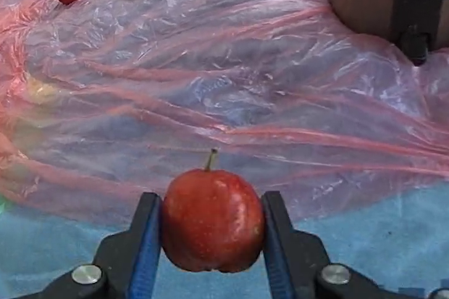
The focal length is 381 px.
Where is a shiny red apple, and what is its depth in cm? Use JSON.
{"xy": [213, 230], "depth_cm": 10.0}
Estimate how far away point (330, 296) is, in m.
0.07
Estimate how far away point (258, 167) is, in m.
0.23
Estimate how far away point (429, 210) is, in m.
0.18
